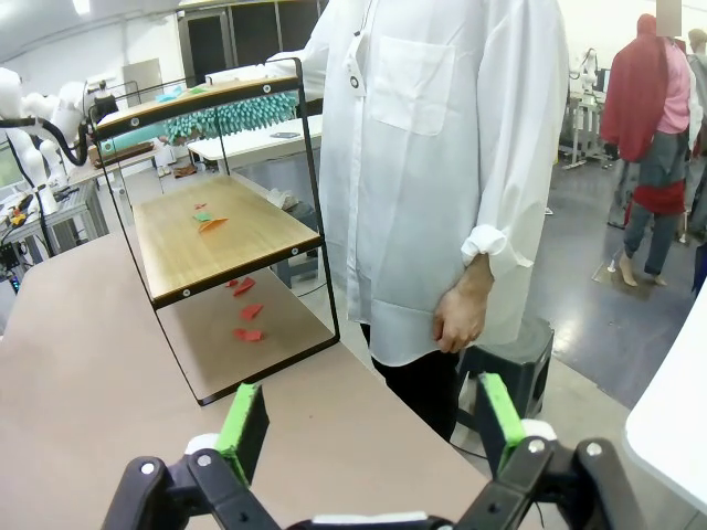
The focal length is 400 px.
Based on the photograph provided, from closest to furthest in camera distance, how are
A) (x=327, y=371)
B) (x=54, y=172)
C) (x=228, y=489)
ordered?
(x=228, y=489), (x=327, y=371), (x=54, y=172)

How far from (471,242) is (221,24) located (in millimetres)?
6504

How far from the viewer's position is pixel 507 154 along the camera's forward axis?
0.452m

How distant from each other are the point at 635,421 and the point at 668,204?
6.109 feet

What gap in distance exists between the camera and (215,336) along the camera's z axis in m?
0.575

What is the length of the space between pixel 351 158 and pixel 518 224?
0.271 m

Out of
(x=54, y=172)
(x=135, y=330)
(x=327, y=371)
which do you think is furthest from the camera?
(x=54, y=172)

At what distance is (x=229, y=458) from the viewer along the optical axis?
4.06 inches

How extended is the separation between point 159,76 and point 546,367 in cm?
624.9

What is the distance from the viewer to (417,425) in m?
0.409

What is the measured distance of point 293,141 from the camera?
5.956ft

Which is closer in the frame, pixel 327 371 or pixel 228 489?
pixel 228 489

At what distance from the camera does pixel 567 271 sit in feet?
6.962

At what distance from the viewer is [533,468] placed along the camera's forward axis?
0.270 ft

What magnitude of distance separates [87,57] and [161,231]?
6.061 metres

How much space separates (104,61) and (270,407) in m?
6.300

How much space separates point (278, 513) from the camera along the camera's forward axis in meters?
0.327

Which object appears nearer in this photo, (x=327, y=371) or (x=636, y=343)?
(x=327, y=371)

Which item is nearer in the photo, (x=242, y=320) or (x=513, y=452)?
(x=513, y=452)

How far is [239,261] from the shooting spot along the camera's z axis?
423mm

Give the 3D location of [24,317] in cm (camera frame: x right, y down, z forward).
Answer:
(-73.1, 9.4, 66.1)

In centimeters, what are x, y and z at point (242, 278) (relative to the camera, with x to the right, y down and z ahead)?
(-20.6, 0.7, 71.2)

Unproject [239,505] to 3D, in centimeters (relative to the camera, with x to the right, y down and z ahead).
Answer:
(-2.7, 5.3, 7.9)
